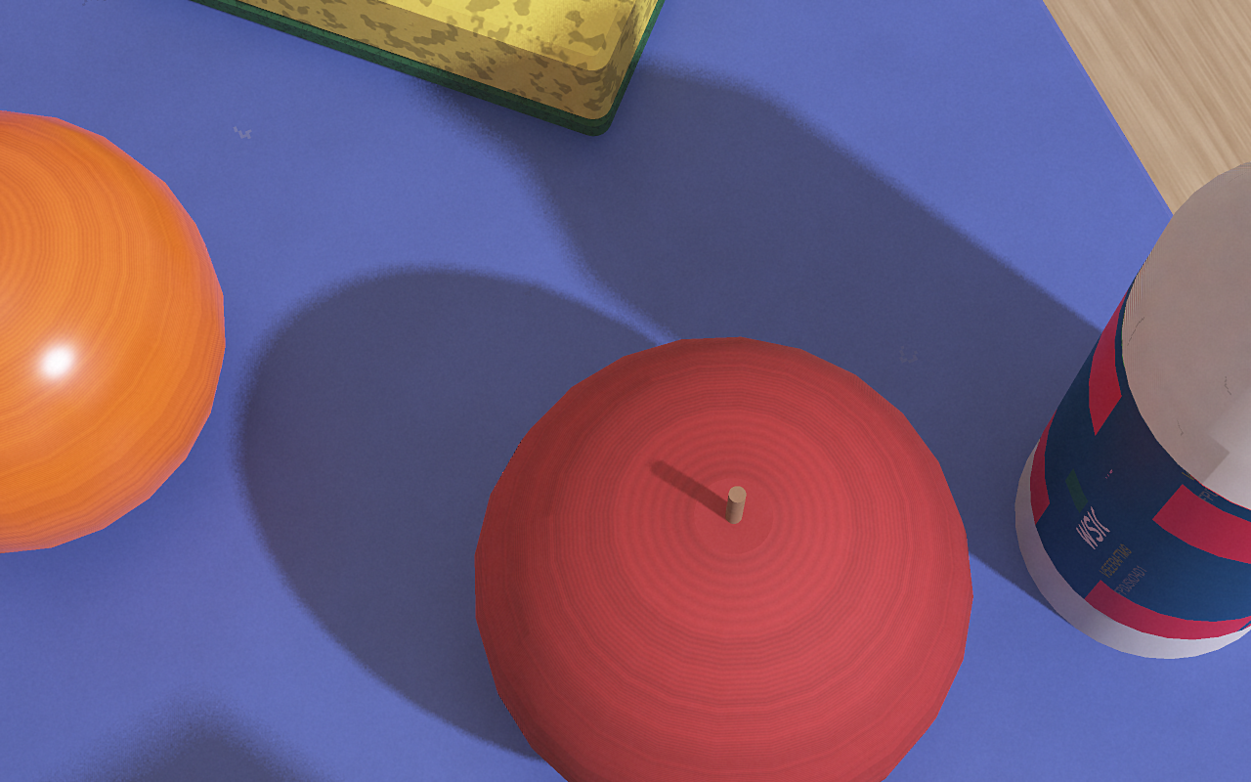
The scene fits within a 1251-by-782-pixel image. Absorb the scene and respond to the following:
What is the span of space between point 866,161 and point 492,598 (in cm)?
13.7

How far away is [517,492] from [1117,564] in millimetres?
101

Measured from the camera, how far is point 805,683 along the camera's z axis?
283 mm

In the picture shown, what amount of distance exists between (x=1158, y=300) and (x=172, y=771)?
0.628ft

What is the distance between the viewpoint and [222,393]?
14.68 inches

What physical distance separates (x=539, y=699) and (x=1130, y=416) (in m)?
0.099

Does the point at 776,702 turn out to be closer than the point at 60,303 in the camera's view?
Yes

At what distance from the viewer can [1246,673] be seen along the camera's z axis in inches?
13.91

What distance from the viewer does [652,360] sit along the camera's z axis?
0.309 meters

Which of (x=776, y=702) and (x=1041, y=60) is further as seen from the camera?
(x=1041, y=60)

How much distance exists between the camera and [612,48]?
36.9 cm

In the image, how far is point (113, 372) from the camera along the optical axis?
312 millimetres

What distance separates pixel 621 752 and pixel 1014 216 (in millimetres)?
153

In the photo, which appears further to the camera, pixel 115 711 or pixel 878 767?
pixel 115 711

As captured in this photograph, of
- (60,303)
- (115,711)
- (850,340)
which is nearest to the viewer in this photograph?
(60,303)

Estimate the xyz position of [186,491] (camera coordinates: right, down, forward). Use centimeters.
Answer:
(-8.3, 1.9, 36.6)

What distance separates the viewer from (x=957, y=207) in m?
0.387

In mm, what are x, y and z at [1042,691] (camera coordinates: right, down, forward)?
(76, 55, 352)

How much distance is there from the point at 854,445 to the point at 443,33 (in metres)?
0.132

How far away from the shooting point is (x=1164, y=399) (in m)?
0.272

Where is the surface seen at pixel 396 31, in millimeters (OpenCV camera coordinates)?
(-45, -71, 382)

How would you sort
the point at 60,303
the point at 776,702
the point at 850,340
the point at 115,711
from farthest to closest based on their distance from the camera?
1. the point at 850,340
2. the point at 115,711
3. the point at 60,303
4. the point at 776,702

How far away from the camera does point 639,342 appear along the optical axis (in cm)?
37.7
